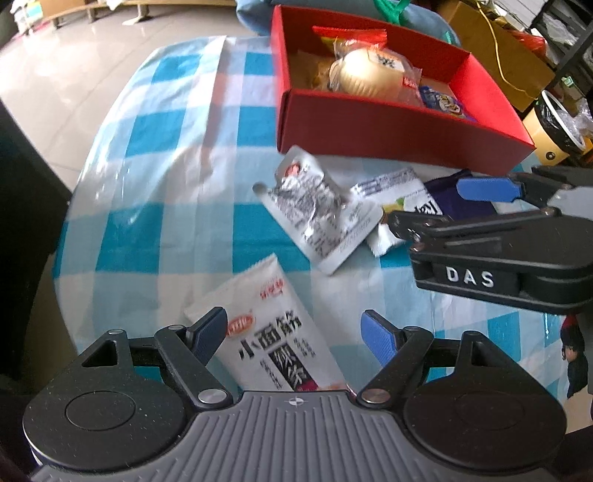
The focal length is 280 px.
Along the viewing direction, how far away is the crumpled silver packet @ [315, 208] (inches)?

7.8in, roughly.

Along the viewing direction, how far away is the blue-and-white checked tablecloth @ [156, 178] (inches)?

8.1in, roughly.

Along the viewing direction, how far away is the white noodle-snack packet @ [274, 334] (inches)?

6.7in, roughly.

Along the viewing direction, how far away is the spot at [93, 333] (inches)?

6.4in, roughly.

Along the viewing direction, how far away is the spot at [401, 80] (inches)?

7.5in, roughly.

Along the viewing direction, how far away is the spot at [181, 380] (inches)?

2.5in, roughly.

